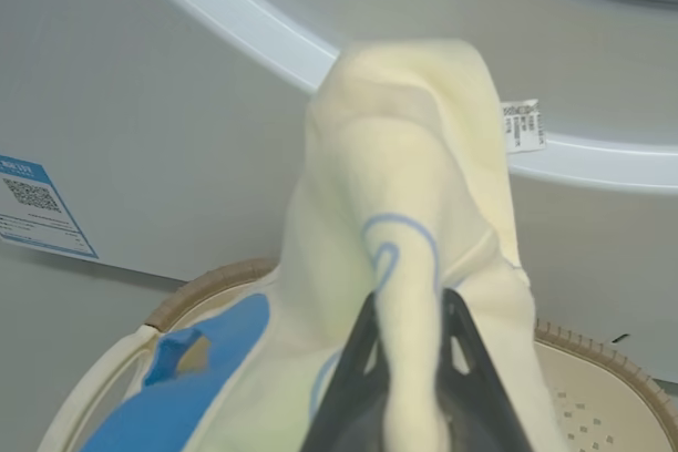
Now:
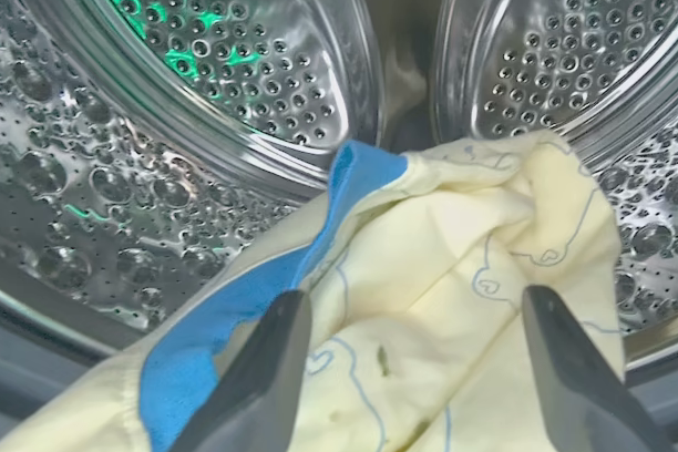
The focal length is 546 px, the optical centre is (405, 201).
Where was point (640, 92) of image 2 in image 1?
out of view
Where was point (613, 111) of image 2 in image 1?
out of view
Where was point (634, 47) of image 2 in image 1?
out of view
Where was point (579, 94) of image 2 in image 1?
out of view
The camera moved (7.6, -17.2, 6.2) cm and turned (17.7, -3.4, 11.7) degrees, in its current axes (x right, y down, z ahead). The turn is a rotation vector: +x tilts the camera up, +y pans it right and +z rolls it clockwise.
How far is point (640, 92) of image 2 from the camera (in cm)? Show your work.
Same point in image 1: out of view, so can't triangulate
Depth ≈ 39.8 cm
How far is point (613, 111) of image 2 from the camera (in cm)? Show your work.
Same point in image 1: out of view, so can't triangulate
Depth ≈ 41.5 cm
